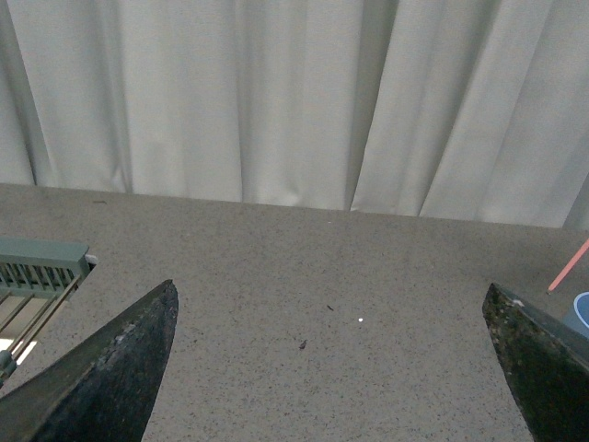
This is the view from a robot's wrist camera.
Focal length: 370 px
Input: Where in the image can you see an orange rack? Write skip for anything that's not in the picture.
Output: skip
Input: What depth does the camera see point <203, 76> at (meters)?
Output: 0.562 meters
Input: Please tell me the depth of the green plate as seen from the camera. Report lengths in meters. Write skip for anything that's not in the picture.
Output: skip
Input: How far are point <264, 61> and point <13, 288> from each other (meters)?
Output: 0.487 meters
Input: Where in the image can you see the grey-green slatted rack? Write skip for anything that's not in the picture.
Output: <38, 273>
